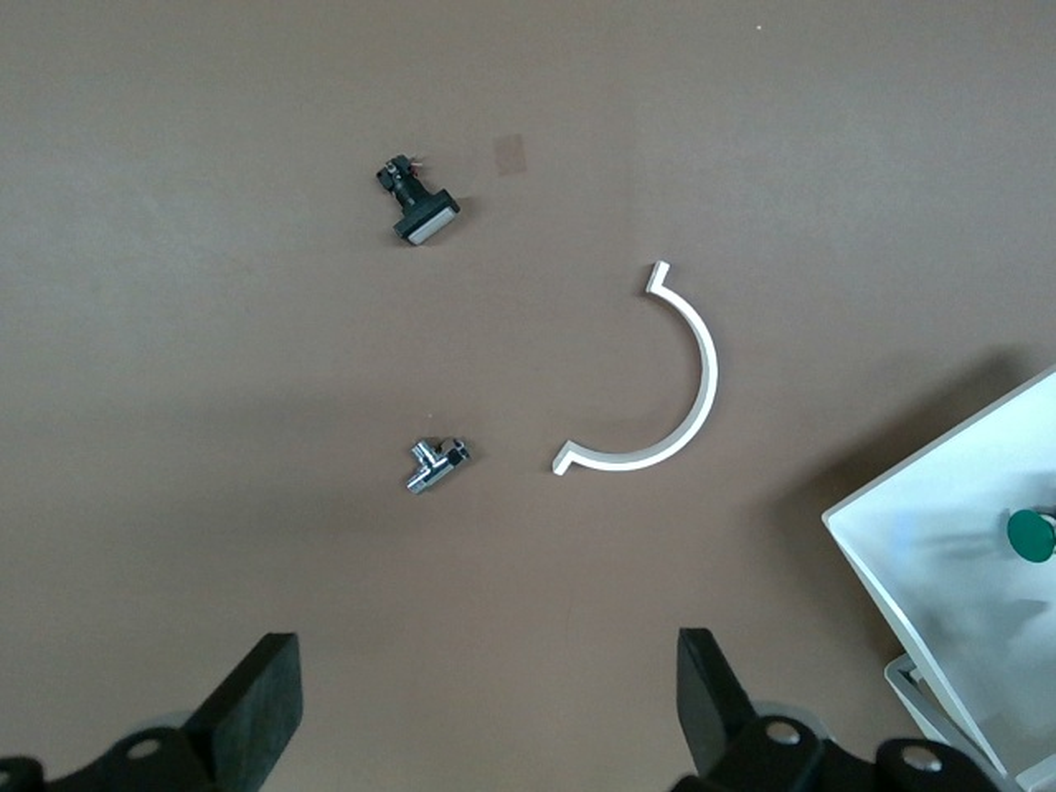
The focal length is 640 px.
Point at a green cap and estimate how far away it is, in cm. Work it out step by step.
Pixel: (1032, 535)
Edges: (1031, 510), (1031, 560)
Apparent span = 560 − 510 = 50 px
Actual span ≈ 3.7 cm
Depth = focal length × actual span / apparent span = 640 × 3.7 / 50 = 47.4 cm
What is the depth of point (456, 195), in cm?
51.1
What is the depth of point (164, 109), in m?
0.50
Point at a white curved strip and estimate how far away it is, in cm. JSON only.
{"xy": [573, 454], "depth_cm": 53.5}
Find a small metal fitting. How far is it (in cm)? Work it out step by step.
Pixel: (438, 461)
Edges: (419, 443), (443, 476)
Apparent span = √((443 − 419)² + (476 − 443)²) = 41 px
Actual span ≈ 3.5 cm
Depth = focal length × actual span / apparent span = 640 × 3.5 / 41 = 54.6 cm
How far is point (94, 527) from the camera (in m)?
0.56
